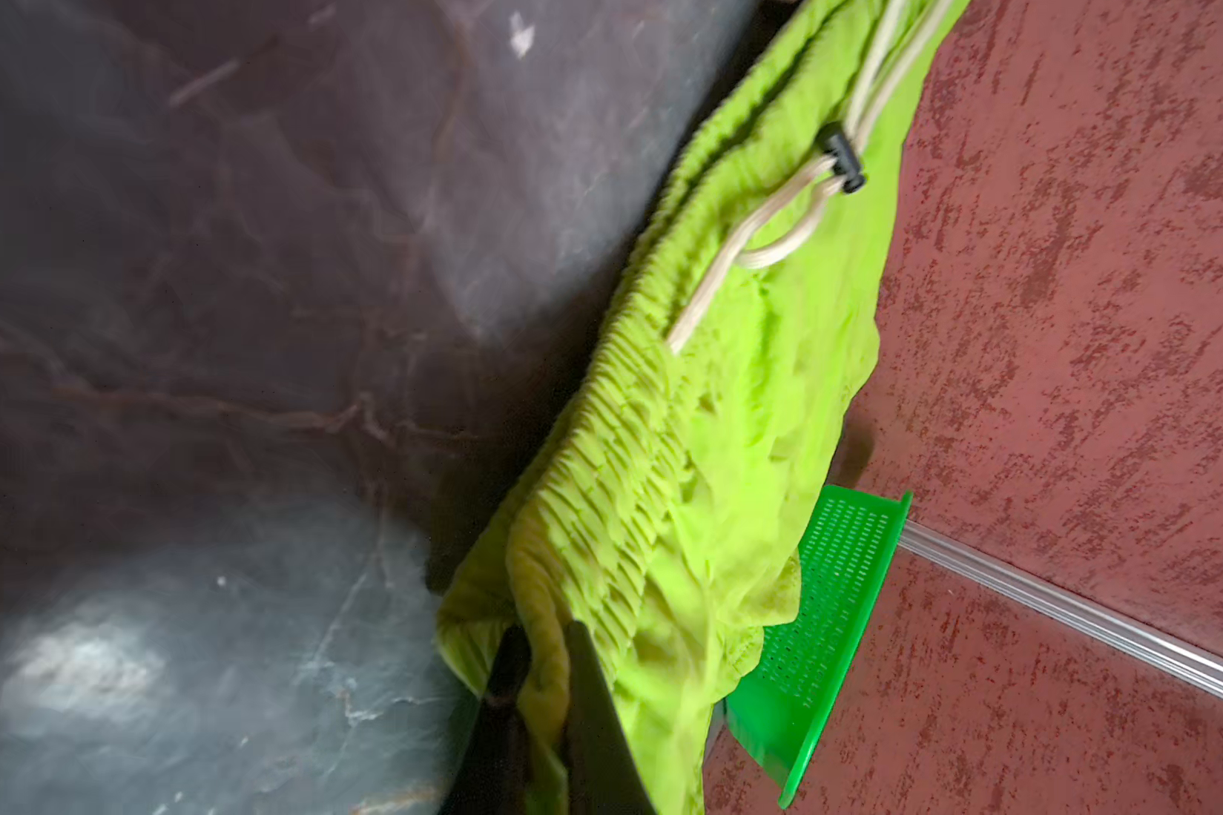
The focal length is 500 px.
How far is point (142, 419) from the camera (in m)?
0.07
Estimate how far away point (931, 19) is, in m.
0.16
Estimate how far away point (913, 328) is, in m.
0.58
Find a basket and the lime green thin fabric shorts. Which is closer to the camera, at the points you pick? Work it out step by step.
Basket: at (779, 705), depth ≈ 54.3 cm
Lime green thin fabric shorts: at (641, 535), depth ≈ 12.5 cm
Compare the depths: 12.5 < 54.3
Closer to the camera: lime green thin fabric shorts
